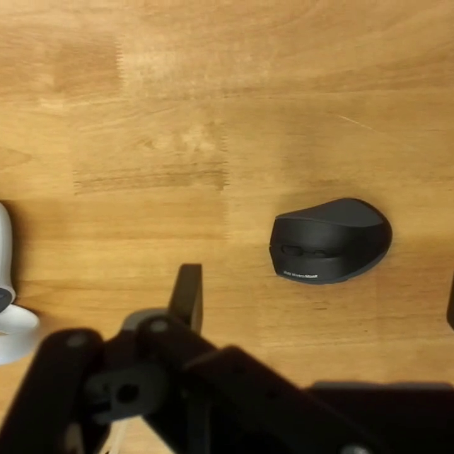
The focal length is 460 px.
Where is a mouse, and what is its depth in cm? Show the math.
Location: (331, 237)
Edges: (271, 258), (390, 226)
Apparent span = √((390 - 271)² + (258 - 226)²) = 123 px
Real span ≈ 10.3 cm
Distance = focal length · real span / apparent span = 460 · 10.3 / 123 = 38.5 cm
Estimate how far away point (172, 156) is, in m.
0.395
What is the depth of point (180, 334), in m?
0.112
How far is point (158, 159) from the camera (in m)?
0.396
